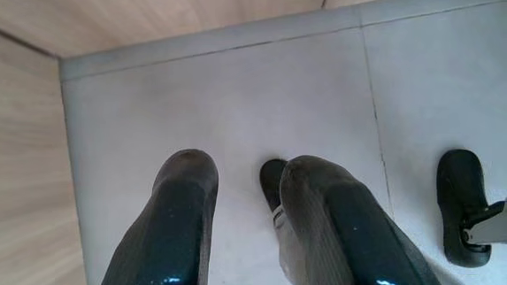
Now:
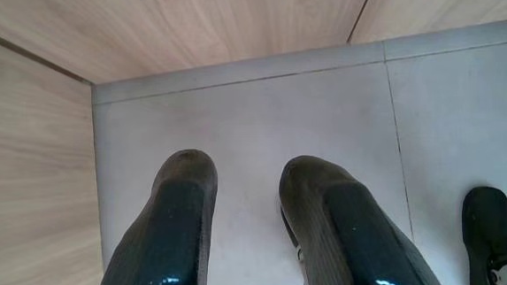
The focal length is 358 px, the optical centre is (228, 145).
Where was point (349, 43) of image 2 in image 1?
[323, 8]
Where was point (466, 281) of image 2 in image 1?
[440, 241]
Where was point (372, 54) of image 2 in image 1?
[348, 19]
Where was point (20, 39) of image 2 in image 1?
out of view
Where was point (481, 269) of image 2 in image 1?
[454, 229]
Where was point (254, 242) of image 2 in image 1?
[234, 214]
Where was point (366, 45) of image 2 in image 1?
[341, 10]
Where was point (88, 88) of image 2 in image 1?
[55, 62]
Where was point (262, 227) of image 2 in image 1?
[241, 198]
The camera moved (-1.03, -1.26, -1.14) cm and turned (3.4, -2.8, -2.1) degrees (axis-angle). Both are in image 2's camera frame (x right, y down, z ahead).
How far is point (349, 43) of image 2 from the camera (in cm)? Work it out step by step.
Match in image 1: (323, 8)
Lens distortion: small
Without the rotation = (323, 8) rotated by (-3.4, 2.8, 2.1) degrees = (344, 34)
Disparity in y = 34 - 43 = -9 px, too small to triangulate
Depth by eye ≈ 62.3 cm
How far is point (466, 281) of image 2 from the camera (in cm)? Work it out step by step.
Match in image 1: (440, 241)
Lens distortion: small
Without the rotation = (440, 241) rotated by (-3.4, 2.8, 2.1) degrees = (464, 276)
Disparity in y = 276 - 281 = -5 px, too small to triangulate
Depth by eye ≈ 59.2 cm
